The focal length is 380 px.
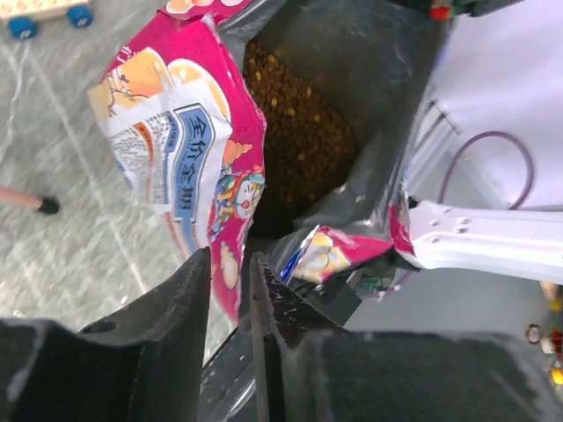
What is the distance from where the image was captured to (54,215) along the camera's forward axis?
16.16 inches

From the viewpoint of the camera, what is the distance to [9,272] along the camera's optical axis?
15.27 inches

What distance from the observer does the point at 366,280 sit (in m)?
0.58

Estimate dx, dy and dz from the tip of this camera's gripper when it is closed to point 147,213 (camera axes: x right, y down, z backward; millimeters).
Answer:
(-146, -16, -309)

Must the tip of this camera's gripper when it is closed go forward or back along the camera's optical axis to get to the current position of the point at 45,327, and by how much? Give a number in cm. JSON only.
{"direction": "back", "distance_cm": 11.5}

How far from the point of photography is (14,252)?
1.283 feet

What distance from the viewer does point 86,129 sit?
432 mm

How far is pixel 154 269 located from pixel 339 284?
264 millimetres

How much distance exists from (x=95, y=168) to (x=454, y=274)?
58.2 centimetres

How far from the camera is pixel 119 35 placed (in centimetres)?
45.4

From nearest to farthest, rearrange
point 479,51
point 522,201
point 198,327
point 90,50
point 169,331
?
point 169,331, point 198,327, point 90,50, point 479,51, point 522,201

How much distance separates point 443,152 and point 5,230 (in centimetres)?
65.6

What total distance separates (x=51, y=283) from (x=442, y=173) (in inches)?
23.99

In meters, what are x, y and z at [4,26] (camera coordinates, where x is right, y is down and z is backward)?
(-0.314, -0.210, -0.400)

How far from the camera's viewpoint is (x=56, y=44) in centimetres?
42.3

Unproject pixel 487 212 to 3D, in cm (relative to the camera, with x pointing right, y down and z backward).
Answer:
(19.8, 0.1, -38.5)

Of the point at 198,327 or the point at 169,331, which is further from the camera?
the point at 198,327

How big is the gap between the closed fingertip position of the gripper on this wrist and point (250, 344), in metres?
0.39

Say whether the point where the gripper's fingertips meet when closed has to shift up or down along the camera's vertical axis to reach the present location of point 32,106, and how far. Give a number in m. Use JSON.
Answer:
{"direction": "up", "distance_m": 0.138}

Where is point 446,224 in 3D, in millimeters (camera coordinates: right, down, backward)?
(167, 14, -402)

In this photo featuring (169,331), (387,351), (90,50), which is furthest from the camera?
(90,50)

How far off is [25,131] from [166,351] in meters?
0.45

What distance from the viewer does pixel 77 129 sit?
0.43 m

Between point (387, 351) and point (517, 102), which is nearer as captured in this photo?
point (387, 351)

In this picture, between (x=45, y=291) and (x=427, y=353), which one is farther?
(x=45, y=291)

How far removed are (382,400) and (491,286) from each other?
772 mm

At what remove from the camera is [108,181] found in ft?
1.44
